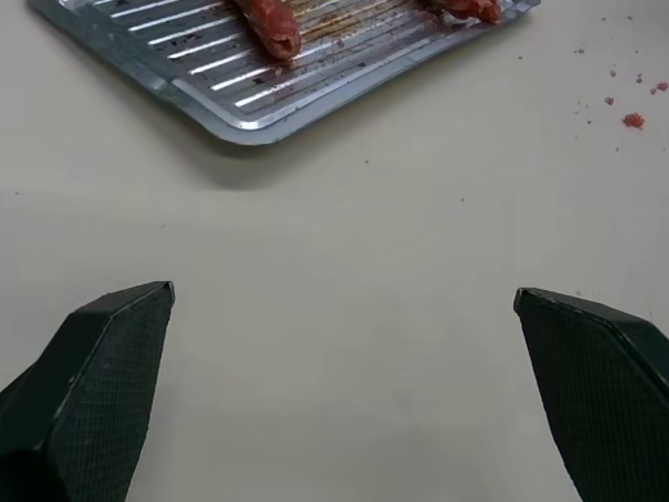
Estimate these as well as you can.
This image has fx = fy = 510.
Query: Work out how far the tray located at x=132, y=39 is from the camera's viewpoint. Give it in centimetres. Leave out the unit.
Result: 19.7
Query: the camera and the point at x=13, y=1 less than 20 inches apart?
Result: Yes.
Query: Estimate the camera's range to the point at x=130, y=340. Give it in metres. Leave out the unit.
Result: 0.076
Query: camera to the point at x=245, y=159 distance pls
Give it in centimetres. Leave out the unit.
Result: 17.2
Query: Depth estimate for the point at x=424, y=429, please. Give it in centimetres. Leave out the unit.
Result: 11.3
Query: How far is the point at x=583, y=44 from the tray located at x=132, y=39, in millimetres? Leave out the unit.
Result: 227
